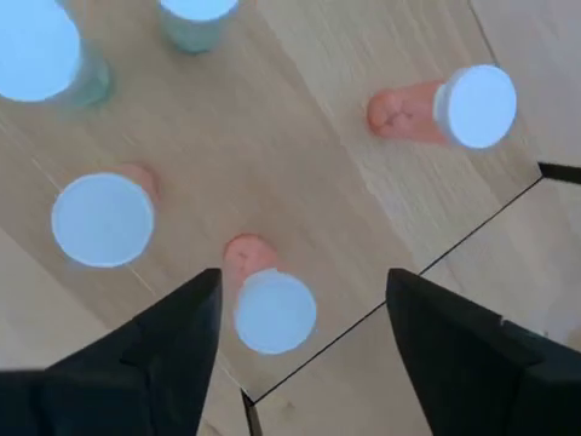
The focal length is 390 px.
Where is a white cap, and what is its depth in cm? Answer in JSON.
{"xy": [103, 207], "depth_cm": 10.4}
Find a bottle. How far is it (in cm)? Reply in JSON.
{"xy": [459, 110], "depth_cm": 12.4}
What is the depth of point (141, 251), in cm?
10.8
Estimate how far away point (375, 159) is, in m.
0.187
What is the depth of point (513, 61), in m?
0.242
